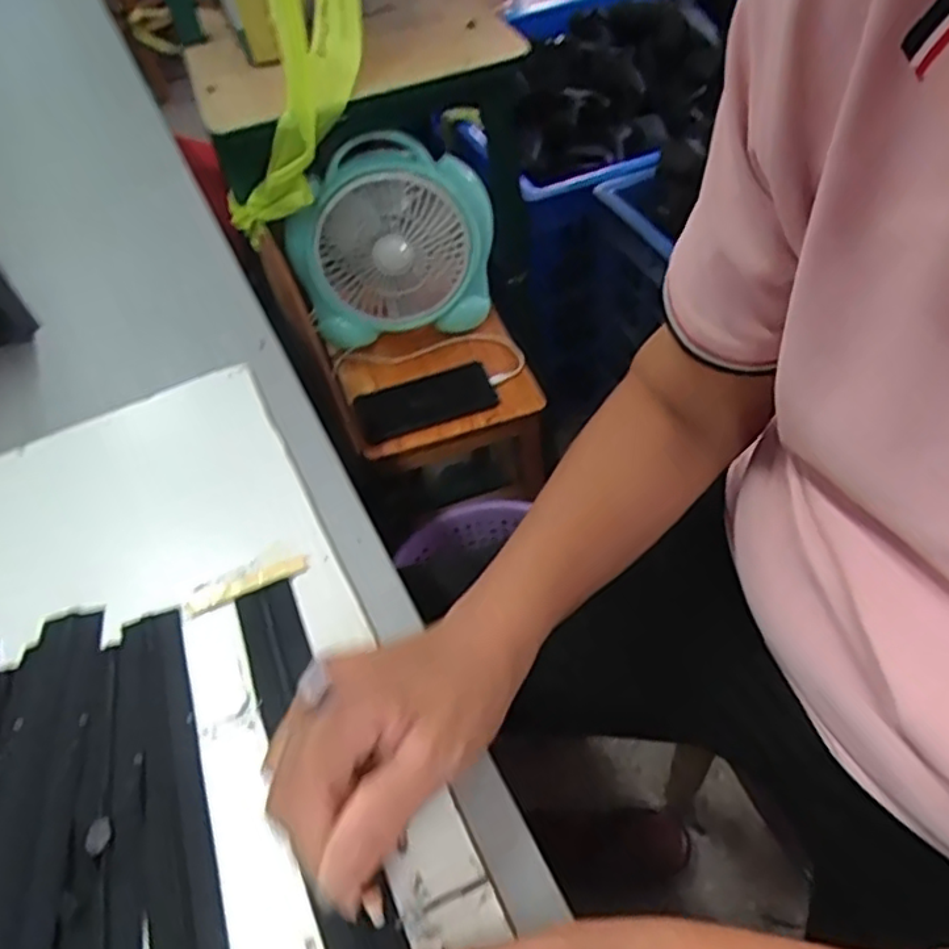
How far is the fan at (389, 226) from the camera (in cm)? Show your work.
Edges: (369, 132), (369, 345)
Real size across the line of sight ≈ 26.0 cm
Size in the image = 345 − 132 = 213 px
Focal length ≈ 760 px
Depth = focal length × real size / size in the image = 760 × 26.0 / 213 = 92.8 cm
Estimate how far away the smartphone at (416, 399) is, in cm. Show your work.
Edges: (358, 424), (490, 383)
Real size across the line of sight ≈ 16.9 cm
Size in the image = √((490 − 358)² + (424 − 383)²) = 138 px
Depth = focal length × real size / size in the image = 760 × 16.9 / 138 = 93.1 cm
